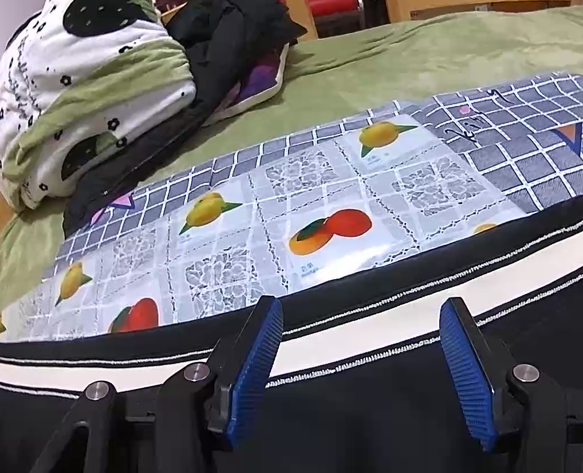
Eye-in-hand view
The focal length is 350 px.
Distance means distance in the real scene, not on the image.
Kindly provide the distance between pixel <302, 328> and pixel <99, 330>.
26.4 centimeters.
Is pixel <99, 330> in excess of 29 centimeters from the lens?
Yes.
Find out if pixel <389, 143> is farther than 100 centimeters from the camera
No.
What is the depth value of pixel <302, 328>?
26.9 centimeters.
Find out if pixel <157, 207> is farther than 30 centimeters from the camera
Yes.
